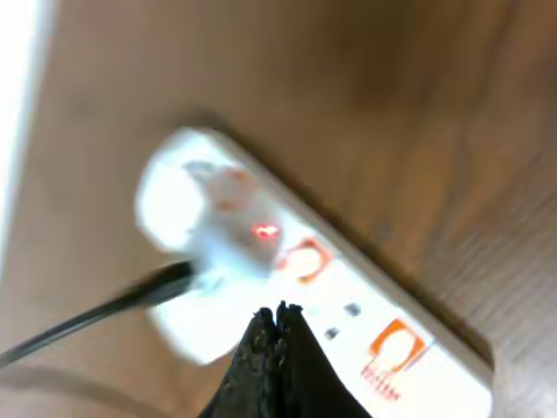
- Depth to the glowing red lamp seen at column 265, row 232, please. Answer in millimetres.
- 185 mm
- So how far away from us is pixel column 142, row 292 in this picture, in millimetres?
- 154 mm
- How far is pixel column 525, row 323 from where the picture was taken, in millimetres?
- 152 mm
